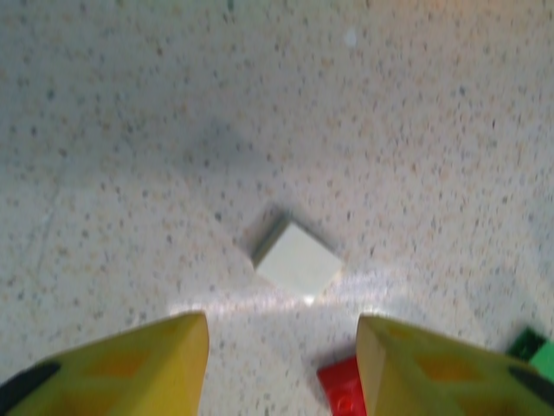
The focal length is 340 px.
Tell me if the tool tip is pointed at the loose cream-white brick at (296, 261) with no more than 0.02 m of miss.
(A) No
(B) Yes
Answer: A
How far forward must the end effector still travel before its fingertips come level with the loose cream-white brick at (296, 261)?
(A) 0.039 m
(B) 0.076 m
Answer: B
